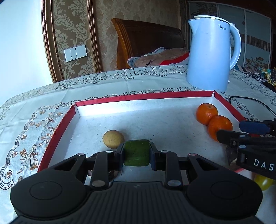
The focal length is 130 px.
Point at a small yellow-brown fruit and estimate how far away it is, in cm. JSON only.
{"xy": [113, 139], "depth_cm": 17.8}
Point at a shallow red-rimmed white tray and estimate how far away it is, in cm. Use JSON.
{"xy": [141, 96], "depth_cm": 25.9}
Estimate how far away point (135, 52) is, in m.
1.138
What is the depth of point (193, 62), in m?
0.348
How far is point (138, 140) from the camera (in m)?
0.143
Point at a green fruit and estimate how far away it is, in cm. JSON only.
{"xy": [136, 153], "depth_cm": 13.2}
